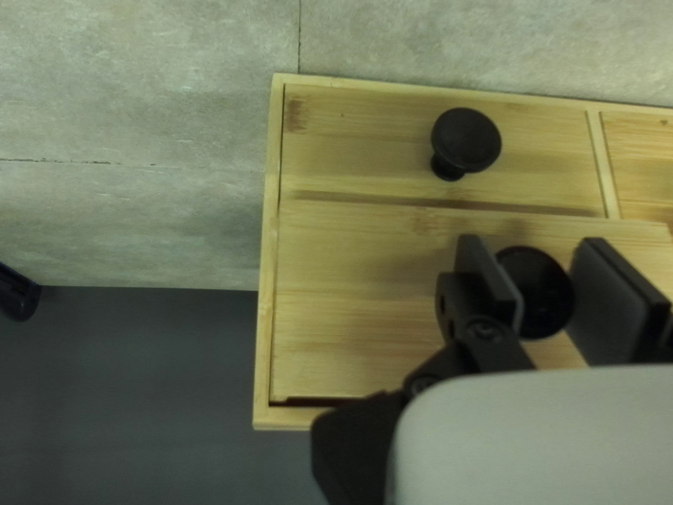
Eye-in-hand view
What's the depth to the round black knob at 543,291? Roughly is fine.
Around 156 millimetres

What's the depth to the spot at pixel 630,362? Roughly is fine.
Around 126 millimetres

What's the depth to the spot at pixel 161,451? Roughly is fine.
Around 584 millimetres

